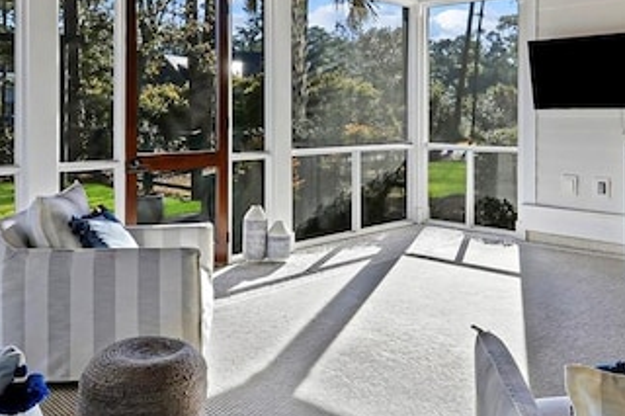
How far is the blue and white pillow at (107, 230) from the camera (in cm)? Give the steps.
Edge pixels: (68, 222), (137, 245)
Actual size ≈ 35.3 cm
Apparent size = √((137 - 68)² + (245 - 222)²) = 73 px
Focal length ≈ 620 px
Distance from the camera = focal length · actual size / apparent size = 620 · 35.3 / 73 = 299.8 cm
